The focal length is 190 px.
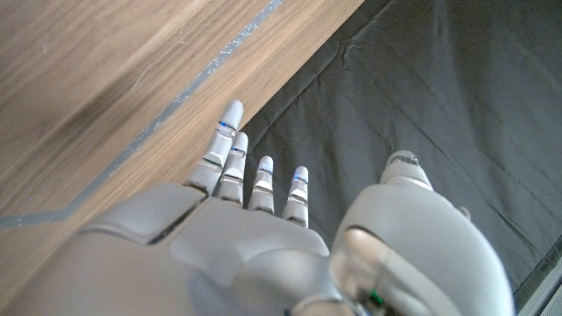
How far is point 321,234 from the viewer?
0.508m

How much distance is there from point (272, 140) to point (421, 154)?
40.7 centimetres

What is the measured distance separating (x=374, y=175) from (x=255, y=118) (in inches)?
13.84

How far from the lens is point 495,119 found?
0.536 meters

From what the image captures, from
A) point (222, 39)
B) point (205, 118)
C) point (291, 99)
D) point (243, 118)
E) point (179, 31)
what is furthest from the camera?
point (291, 99)

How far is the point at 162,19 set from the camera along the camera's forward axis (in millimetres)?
182

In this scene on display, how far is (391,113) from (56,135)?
2.075 feet

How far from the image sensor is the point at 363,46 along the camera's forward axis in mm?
561

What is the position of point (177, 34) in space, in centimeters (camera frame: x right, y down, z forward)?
(-11.1, -12.6, 20.3)

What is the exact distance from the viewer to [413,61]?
0.558 m

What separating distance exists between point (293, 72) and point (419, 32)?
39.3 cm

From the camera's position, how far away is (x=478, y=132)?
0.534m

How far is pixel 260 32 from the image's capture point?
303 millimetres

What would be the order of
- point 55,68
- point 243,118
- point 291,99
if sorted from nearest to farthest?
point 55,68 < point 243,118 < point 291,99

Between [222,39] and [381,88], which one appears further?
[381,88]

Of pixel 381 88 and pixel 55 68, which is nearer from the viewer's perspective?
pixel 55 68

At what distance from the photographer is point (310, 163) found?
0.525 meters

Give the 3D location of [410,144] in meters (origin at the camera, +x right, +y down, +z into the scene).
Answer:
(0.345, -0.052, 0.532)

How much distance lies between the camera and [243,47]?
11.79 inches

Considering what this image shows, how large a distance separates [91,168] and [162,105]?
0.108m

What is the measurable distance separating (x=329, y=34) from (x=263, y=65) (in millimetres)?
271

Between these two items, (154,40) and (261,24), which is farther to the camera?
(261,24)

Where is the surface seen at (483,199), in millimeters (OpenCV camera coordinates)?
(530, 85, 518)
